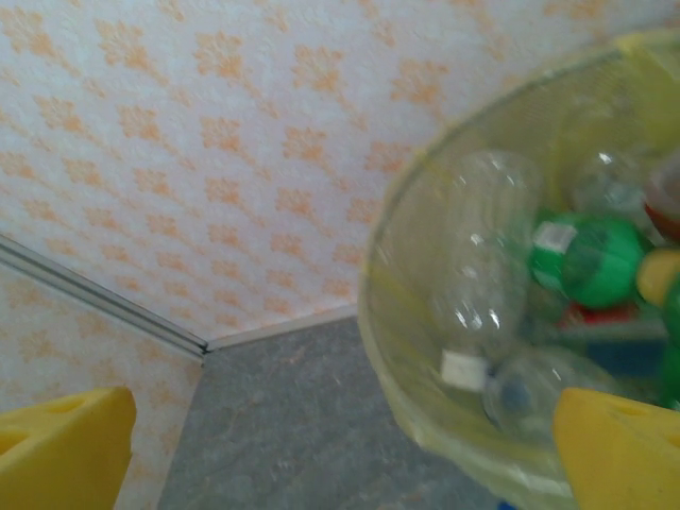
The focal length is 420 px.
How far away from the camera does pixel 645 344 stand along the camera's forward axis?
25.3 centimetres

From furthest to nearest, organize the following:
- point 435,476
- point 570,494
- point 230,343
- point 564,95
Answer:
point 230,343 → point 435,476 → point 564,95 → point 570,494

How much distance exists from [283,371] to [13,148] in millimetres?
497

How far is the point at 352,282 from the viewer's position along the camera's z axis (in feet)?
2.192

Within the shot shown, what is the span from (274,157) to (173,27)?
0.163 metres

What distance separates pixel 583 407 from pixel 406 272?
0.229m

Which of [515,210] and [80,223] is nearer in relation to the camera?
[515,210]

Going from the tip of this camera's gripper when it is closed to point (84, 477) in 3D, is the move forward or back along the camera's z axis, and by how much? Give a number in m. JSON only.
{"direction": "back", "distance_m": 0.017}

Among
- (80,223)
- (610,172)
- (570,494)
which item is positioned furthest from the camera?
(80,223)

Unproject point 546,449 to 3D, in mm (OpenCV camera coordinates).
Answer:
(85, 83, 172)

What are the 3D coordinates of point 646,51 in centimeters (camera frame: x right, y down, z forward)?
(17.7, -11.7, 24.2)

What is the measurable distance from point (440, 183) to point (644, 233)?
13.9cm

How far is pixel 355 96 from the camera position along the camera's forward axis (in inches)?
16.02

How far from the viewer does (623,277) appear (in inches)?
9.90

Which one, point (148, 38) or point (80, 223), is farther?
point (80, 223)

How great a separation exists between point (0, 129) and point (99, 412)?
1.926ft

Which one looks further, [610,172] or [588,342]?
[610,172]

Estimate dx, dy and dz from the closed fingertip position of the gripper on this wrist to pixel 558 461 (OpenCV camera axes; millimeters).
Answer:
(83, 47, 68)

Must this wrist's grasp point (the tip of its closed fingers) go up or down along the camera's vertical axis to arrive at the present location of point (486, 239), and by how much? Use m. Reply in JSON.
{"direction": "up", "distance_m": 0.043}

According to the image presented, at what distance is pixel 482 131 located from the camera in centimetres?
31.5

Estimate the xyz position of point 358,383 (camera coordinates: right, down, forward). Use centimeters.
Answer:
(2.0, 18.9, 59.7)

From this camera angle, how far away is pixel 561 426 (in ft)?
0.300

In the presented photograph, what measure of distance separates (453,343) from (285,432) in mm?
438

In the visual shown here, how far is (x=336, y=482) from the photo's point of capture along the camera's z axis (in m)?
0.531

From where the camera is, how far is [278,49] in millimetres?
379

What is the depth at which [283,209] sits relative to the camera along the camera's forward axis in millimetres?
554

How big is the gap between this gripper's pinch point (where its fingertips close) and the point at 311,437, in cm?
55.4
